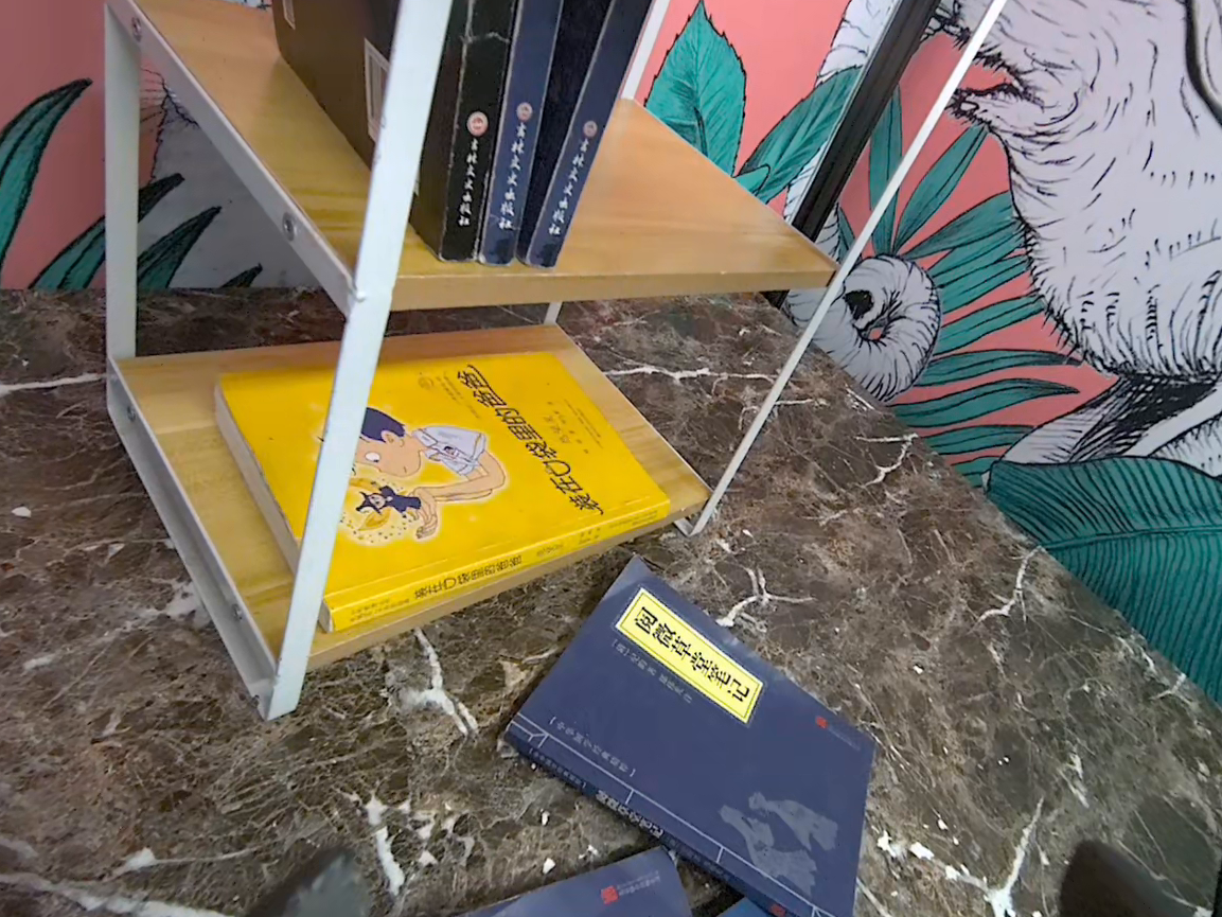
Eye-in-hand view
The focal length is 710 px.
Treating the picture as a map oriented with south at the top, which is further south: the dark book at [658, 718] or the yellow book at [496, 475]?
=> the yellow book
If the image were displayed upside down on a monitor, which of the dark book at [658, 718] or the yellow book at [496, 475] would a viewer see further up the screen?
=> the dark book
